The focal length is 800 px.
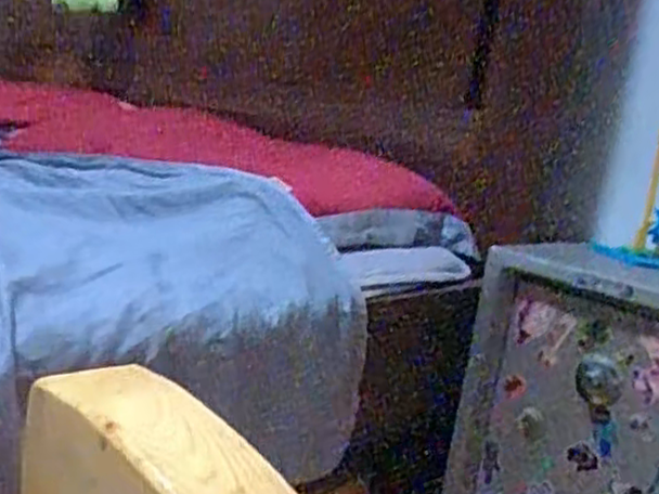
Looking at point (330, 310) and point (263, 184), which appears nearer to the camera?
point (330, 310)

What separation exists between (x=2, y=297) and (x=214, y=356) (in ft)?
0.644

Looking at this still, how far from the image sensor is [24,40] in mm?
1354

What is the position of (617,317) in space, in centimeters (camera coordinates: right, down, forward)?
(31.8, 7.9, 90.4)

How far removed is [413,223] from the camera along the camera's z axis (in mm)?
1037

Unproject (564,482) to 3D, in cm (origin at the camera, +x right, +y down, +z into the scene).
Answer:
(27.3, 27.5, 94.8)

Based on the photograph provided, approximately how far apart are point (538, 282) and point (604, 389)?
0.461 ft

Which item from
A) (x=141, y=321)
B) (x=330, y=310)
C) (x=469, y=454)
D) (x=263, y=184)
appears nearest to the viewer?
(x=141, y=321)

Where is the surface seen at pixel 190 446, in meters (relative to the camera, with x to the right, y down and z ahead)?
(-0.072, 0.103, 0.411)

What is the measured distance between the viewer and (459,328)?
3.307 feet

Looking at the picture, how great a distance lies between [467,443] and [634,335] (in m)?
0.252

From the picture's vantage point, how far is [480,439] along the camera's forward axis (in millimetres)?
1009

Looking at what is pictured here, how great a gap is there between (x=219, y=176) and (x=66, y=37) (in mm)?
534

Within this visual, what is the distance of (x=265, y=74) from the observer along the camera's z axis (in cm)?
104.3

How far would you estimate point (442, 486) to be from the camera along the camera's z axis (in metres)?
1.028

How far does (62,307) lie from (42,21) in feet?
2.746

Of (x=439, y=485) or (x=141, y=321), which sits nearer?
(x=141, y=321)

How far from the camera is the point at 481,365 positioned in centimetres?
100.8

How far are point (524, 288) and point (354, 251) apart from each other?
0.206m

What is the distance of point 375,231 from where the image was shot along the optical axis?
0.986 m

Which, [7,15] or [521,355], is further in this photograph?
[7,15]

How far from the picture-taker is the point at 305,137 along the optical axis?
1140 millimetres

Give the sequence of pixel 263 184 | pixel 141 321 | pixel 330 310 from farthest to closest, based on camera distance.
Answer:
1. pixel 263 184
2. pixel 330 310
3. pixel 141 321
